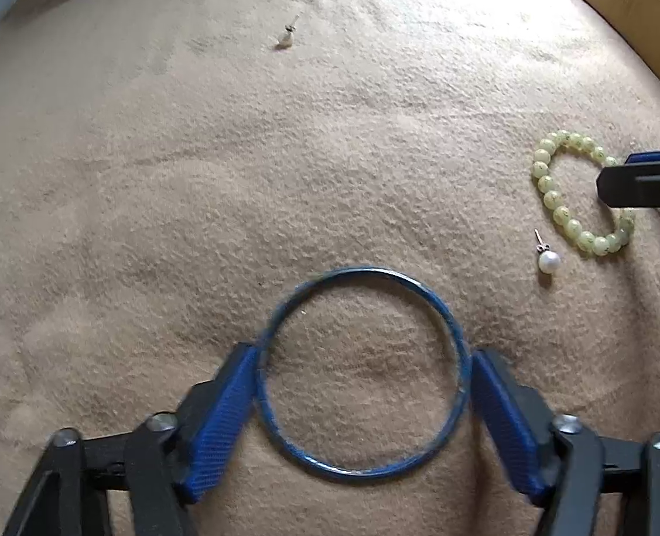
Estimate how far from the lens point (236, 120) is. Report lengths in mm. From the lens, point (236, 120) is about 147 mm away.
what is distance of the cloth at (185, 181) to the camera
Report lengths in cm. Looking through the camera, the cloth at (185, 181) is about 14 cm away.
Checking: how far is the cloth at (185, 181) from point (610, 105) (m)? A straight line from the cloth at (185, 181) to point (610, 105) would be 0.23 m long.
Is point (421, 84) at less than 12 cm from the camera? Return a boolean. False
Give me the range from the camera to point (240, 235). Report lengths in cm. The estimated depth of point (240, 235) from the camera is 13 cm.
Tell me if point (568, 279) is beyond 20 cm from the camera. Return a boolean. False
